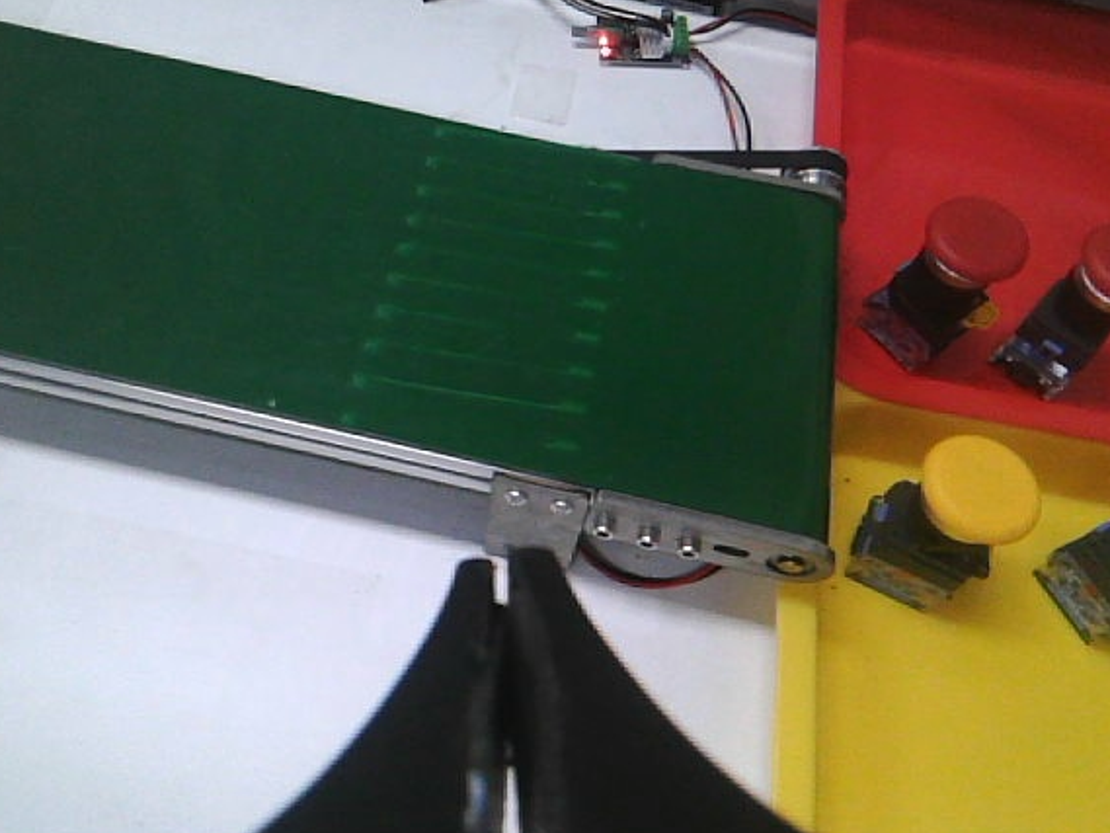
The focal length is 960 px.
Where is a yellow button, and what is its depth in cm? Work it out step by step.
Pixel: (982, 496)
Edge pixels: (923, 489), (1036, 489)
Size in pixels = 1036 − 923 = 113 px
Real size ≈ 3.6 cm
Distance from the camera = focal length × real size / size in pixels = 960 × 3.6 / 113 = 30.6 cm
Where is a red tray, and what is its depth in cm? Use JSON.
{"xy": [956, 88], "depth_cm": 51.3}
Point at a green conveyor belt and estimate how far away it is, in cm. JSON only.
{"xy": [570, 313], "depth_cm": 34.7}
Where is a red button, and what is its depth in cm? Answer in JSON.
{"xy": [978, 238], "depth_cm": 36.2}
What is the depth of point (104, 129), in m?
0.38
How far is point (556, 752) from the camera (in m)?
0.07
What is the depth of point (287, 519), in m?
0.37
